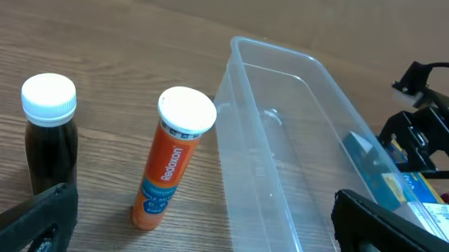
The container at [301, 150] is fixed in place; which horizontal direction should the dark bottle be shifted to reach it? right
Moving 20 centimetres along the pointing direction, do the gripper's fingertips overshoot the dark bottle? yes
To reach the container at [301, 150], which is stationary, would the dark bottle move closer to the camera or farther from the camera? farther
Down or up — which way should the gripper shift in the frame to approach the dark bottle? up
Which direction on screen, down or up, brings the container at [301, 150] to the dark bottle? up
